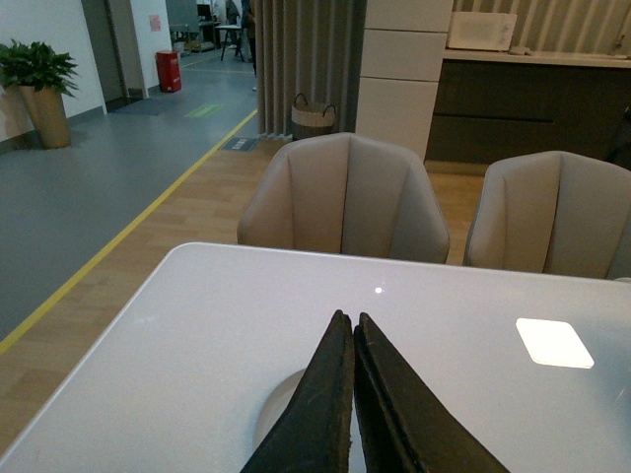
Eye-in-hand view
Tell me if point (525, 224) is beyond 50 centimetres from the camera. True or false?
true
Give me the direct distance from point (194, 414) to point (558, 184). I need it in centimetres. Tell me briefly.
Straight line: 88.4 centimetres.
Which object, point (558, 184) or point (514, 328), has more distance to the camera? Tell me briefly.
Point (558, 184).
